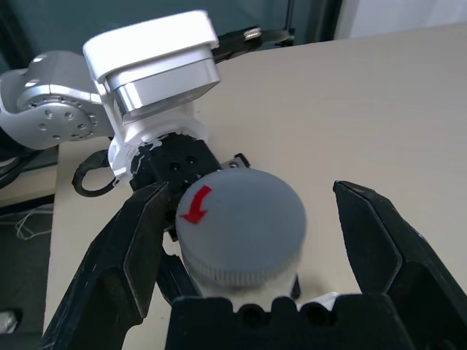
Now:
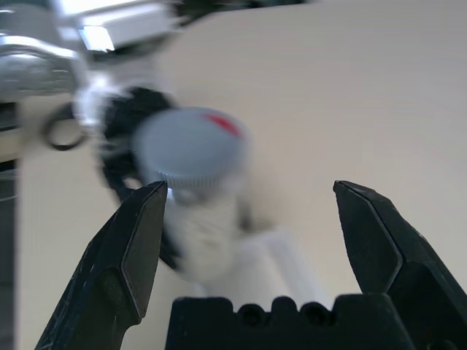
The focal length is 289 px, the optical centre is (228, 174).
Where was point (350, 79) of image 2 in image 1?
[394, 111]
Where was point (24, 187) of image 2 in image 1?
[54, 230]
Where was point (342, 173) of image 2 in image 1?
hidden
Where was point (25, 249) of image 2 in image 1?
[49, 300]
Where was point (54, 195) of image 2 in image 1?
[83, 238]
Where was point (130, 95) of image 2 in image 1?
[159, 143]
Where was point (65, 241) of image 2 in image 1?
hidden
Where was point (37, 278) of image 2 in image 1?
hidden
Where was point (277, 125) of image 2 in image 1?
[317, 163]
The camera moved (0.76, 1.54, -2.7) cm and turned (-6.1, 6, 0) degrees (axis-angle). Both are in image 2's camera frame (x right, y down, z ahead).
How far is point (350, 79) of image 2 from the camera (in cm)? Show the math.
Match in image 1: (394, 111)
Lens distortion: small
Corrected for the turn = (394, 111) rotated by (6.1, -6, 0) degrees = (360, 82)
Parallax in x = 360 - 350 = 10 px
Pixels from centre = 360 - 228 = 132 px
Depth = (focal length * move right - pixels from centre * move ahead) / parallax = (289 * 0.76 - 132 * (-2.7)) / 10 = (219.64 - (-356.4)) / 10 = 576.04 / 10 = 57.6 cm
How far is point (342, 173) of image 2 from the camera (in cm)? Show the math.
Match in image 1: hidden, so can't triangulate
Depth by eye ~ 40.6 cm
